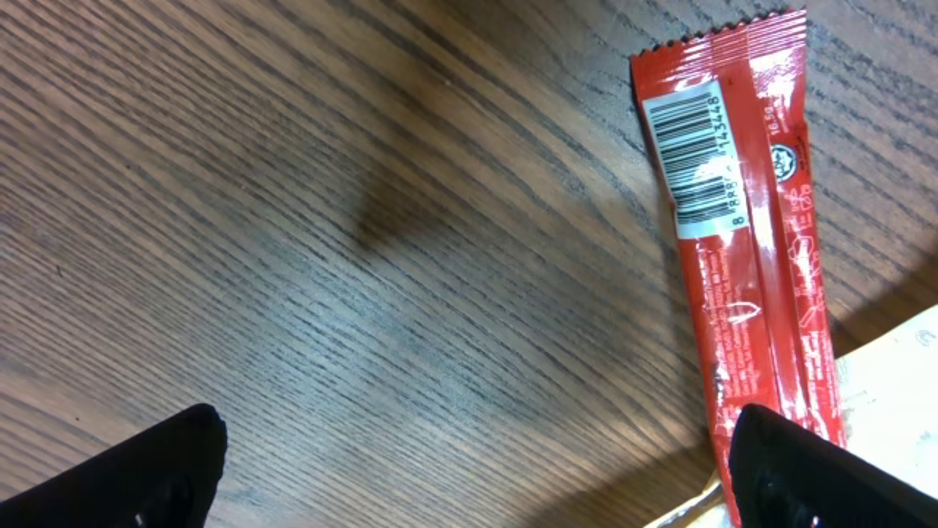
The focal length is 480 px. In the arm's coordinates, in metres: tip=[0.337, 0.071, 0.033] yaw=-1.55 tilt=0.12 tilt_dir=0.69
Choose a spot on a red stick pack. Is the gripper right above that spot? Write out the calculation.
Red stick pack: at (721, 81)
Going straight down, the gripper lands at: (479, 333)
Offset right in the image ≈ 0.051 m
Offset up in the image ≈ 0.066 m
Image right, in the arm's axes = (cos(yaw), sin(yaw)) = (cos(-1.55), sin(-1.55)) = (0.021, -1.000)
Image up, in the arm's axes = (-sin(yaw), cos(yaw)) = (1.000, 0.021)
Move = offset right × image right + offset up × image up = 0.051 × (0.021, -1.000) + 0.066 × (1.000, 0.021) = (0.067, -0.050) m
Target = tip + move = (0.337, 0.071) + (0.067, -0.050) = (0.404, 0.021) m
Length of the move = √(0.067² + (-0.050)²) = 0.084 m
Lined up (within 0.02 m)? 0.084 ≥ 0.02, so no
